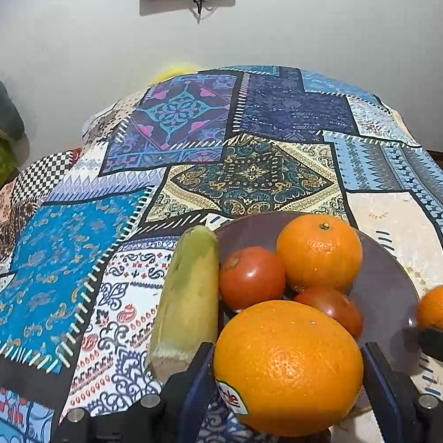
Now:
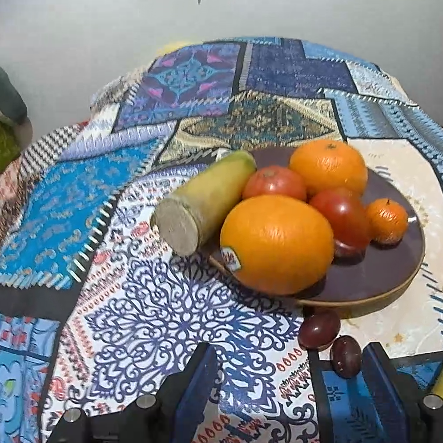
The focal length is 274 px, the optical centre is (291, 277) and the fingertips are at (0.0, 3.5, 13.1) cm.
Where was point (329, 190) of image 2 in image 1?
[320, 284]
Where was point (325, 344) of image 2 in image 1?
out of view
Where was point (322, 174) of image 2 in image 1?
[313, 263]
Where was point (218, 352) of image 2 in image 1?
out of view
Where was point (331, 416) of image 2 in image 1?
out of view
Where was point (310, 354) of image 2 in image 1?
out of view
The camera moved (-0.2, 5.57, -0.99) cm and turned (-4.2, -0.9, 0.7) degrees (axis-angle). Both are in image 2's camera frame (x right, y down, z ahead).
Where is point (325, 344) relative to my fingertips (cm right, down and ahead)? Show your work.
Match in image 1: out of view, so can't triangulate
Depth by eye ≈ 15.2 cm
Right of the camera = (x − centre x) × depth / focal length = (325 − 291) × 15.2 / 274 = 1.9 cm
Down from the camera = (y − centre y) × depth / focal length = (344 − 277) × 15.2 / 274 = 3.7 cm
From the fingertips = (right, down, depth) − fingertips = (1.9, 3.7, 15.2) − (0.0, 3.5, 13.1) = (1.9, 0.2, 2.1) cm
Would the fingertips close on that exact spot? no
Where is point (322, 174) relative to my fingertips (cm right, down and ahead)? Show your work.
Match in image 1: (313, 263)
Lens distortion: too large to triangulate
Depth by eye ≈ 19.6 cm
Right of the camera ≈ 2.4 cm
Down from the camera ≈ -7.8 cm
From the fingertips = (right, down, depth) − fingertips = (2.4, -7.8, 19.6) − (0.0, 3.5, 13.1) = (2.4, -11.3, 6.5) cm
Would the fingertips close on that exact spot? no
